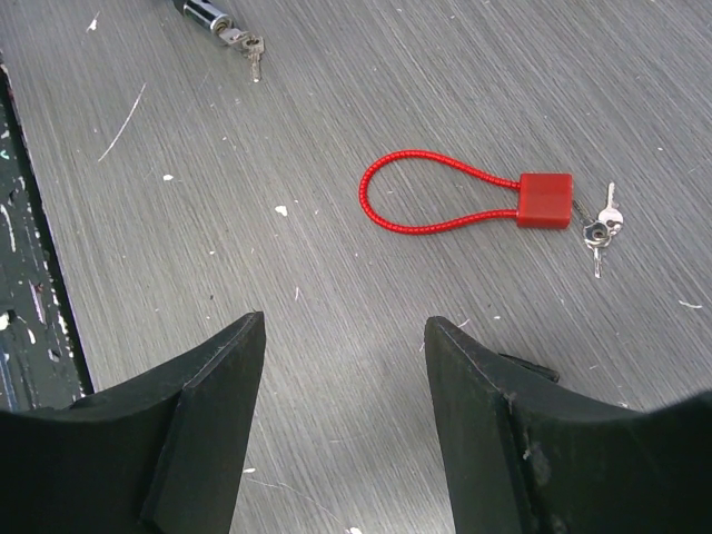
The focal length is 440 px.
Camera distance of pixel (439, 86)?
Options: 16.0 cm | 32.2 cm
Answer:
32.2 cm
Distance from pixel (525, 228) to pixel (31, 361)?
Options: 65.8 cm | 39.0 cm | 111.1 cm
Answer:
39.0 cm
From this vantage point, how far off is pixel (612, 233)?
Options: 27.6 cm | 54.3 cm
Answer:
27.6 cm
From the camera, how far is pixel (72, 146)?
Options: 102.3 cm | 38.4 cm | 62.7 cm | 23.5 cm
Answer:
38.4 cm
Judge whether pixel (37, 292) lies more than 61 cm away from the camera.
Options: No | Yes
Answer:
No
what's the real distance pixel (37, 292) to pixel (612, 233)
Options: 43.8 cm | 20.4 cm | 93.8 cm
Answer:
43.8 cm
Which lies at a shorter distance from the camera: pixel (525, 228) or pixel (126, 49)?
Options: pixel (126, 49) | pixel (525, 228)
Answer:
pixel (525, 228)
